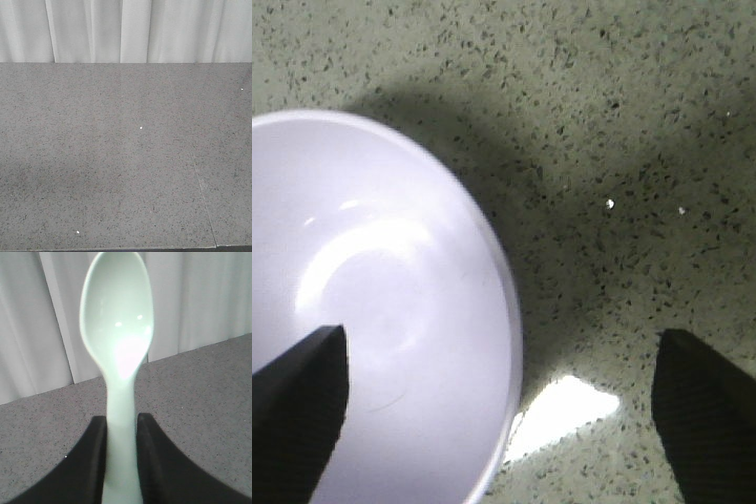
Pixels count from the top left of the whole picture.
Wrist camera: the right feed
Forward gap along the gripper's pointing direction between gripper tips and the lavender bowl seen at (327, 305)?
7.7 centimeters
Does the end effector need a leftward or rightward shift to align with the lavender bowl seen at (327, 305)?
left
